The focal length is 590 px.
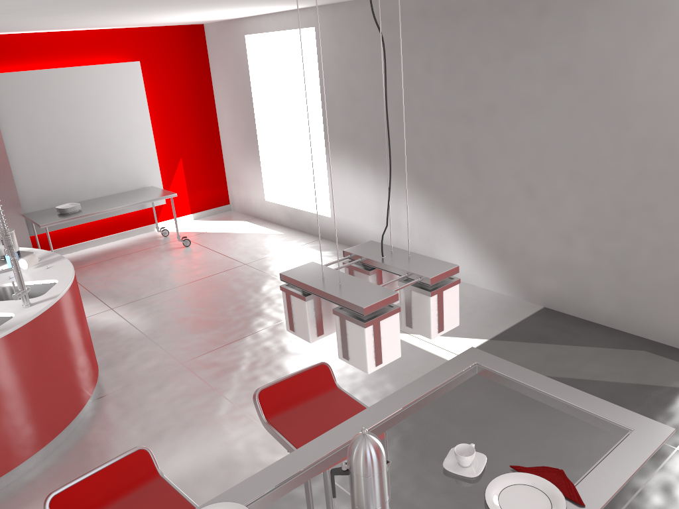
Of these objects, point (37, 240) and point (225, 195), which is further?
point (225, 195)

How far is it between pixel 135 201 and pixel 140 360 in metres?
2.76

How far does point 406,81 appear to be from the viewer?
5.44 meters

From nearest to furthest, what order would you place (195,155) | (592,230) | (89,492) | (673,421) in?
(89,492), (673,421), (592,230), (195,155)

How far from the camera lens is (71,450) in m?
3.63

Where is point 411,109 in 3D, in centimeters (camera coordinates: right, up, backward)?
(67, 135, -549)

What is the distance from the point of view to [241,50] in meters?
7.38

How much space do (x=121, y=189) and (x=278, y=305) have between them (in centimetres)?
319

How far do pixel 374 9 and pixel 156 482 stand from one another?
4671 mm

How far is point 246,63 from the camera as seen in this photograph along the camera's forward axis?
739 cm

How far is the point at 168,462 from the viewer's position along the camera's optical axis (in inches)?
136

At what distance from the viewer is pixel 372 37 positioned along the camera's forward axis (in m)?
5.61

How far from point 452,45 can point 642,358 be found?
113 inches

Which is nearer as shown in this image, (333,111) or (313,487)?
(313,487)

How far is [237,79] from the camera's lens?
764 cm

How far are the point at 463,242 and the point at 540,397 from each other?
3.46 meters

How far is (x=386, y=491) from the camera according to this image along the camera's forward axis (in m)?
1.58

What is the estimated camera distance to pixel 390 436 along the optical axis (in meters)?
1.94

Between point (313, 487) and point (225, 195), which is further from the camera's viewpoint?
point (225, 195)

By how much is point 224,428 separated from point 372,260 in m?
2.65

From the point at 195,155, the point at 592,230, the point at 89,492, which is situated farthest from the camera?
the point at 195,155

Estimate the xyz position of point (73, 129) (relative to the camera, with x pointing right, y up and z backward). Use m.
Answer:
(-3.10, 1.46, -6.86)

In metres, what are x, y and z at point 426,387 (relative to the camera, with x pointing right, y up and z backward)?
(0.33, -0.50, -2.20)
